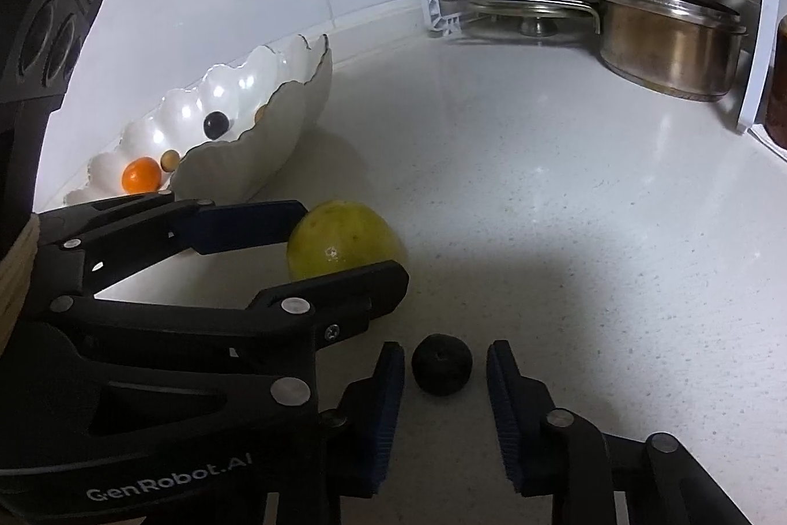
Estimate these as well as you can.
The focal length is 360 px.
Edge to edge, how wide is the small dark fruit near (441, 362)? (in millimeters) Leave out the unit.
21
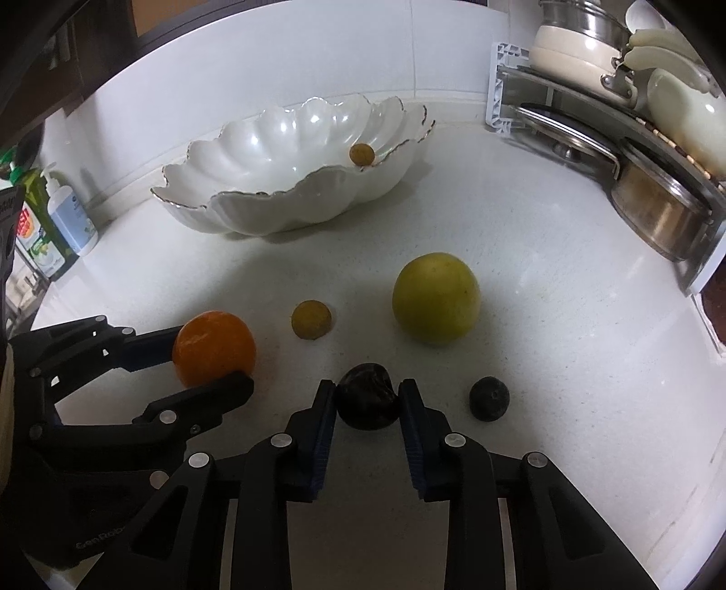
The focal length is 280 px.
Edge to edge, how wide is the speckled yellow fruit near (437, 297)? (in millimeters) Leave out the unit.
46
